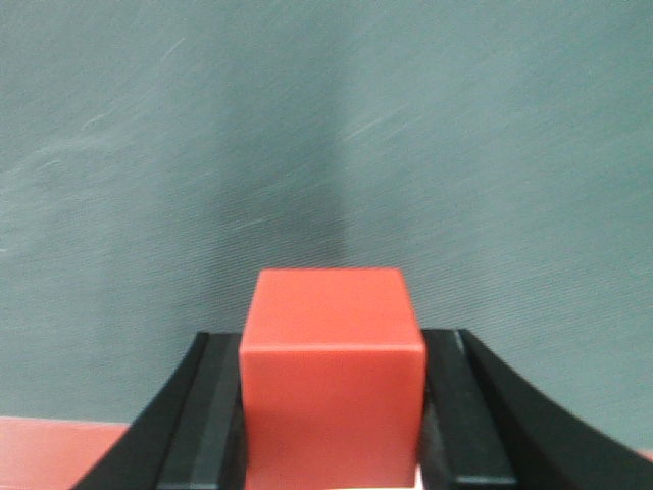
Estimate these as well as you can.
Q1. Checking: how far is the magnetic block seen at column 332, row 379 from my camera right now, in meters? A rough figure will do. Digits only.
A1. 0.09

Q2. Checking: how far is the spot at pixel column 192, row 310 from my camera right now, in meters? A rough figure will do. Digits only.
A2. 0.23

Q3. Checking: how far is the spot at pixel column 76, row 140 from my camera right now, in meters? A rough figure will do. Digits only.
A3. 0.24

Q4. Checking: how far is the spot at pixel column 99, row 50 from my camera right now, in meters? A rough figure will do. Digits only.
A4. 0.24

